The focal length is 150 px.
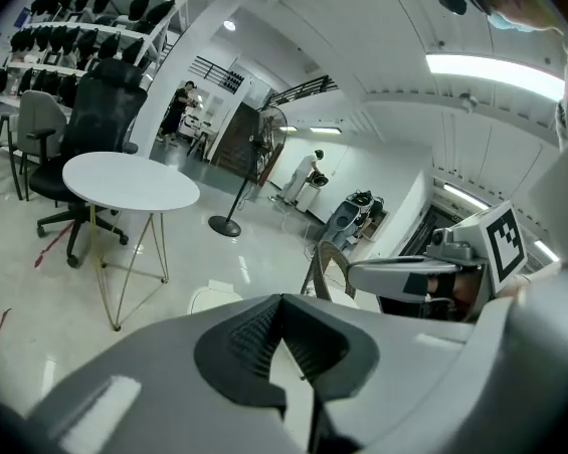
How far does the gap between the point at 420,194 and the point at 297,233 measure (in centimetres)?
303.1

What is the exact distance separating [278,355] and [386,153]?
152.64 inches

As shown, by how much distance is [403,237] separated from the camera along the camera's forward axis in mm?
3801

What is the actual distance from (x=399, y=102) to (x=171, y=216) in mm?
3309

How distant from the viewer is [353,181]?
10.917 feet

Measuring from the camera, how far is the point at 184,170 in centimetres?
187.7

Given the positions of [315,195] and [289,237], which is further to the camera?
[315,195]

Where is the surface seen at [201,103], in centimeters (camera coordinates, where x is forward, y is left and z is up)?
(515.2, 367.3, 547.3)

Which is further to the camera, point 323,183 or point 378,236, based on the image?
point 323,183

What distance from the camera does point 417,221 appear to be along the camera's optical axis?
387.4 centimetres

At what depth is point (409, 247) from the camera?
4295 millimetres

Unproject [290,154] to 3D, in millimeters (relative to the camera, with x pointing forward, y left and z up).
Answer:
(5608, -236, 2859)

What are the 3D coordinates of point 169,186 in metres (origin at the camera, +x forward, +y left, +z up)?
(0.459, 0.408, 0.144)

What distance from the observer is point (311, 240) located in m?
3.20

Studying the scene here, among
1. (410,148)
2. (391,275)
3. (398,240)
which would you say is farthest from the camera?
(398,240)

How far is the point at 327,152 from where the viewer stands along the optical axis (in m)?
4.16

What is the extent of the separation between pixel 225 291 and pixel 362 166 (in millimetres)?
3765

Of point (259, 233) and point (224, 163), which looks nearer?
point (259, 233)

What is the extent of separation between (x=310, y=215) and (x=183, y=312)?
3.69 m

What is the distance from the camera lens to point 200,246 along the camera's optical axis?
50.12 inches

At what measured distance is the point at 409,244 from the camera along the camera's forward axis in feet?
14.06

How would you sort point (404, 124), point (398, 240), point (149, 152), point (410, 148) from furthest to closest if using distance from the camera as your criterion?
point (398, 240)
point (410, 148)
point (404, 124)
point (149, 152)

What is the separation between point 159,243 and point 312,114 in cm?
476.2
